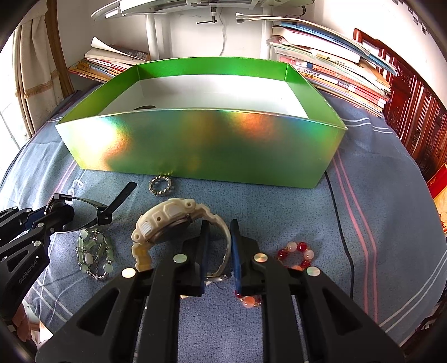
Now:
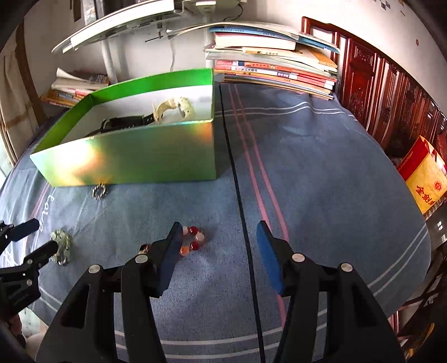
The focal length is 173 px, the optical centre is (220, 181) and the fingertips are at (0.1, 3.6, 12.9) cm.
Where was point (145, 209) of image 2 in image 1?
[236, 215]
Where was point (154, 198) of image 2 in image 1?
[246, 203]
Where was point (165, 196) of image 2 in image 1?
[261, 202]
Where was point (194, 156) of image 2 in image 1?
[304, 159]
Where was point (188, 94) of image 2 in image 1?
[263, 87]
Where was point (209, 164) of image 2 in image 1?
[316, 172]
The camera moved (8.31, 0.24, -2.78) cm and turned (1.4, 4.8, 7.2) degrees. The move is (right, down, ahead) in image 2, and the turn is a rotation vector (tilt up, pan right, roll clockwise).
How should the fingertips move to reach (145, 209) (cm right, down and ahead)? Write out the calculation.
Same point in image 1: (236, 215)
Lens distortion: too large to triangulate
Depth ≈ 16.5 cm
Right of the camera ≈ -7.9 cm
Down from the camera ≈ 2.9 cm
Offset = (right, down, depth) - fingertips = (-7.9, 2.9, 16.5) - (0.1, 3.6, 12.9) = (-8.0, -0.7, 3.6) cm
Would closing now pinch that exact spot? no
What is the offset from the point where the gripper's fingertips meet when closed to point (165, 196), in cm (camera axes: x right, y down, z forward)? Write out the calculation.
Same point in image 1: (261, 202)
Lens distortion: small
Without the rotation = (261, 202) rotated by (-1.4, -4.8, -7.2) degrees = (249, 202)
Parallax in x = 249 - 165 = 84 px
Pixels from centre = 249 - 220 = 29 px
Depth = (focal length * move right - pixels from centre * move ahead) / parallax = (173 * 8.31 - 29 * (-2.78)) / 84 = (1437.63 - (-80.62)) / 84 = 1518.25 / 84 = 18.1 cm
Right of the camera ≈ -6.0 cm
Down from the camera ≈ 1.6 cm
Offset = (right, down, depth) - fingertips = (-6.0, 1.6, 18.1) - (0.1, 3.6, 12.9) = (-6.1, -2.0, 5.2) cm
Would closing now pinch that exact spot? no
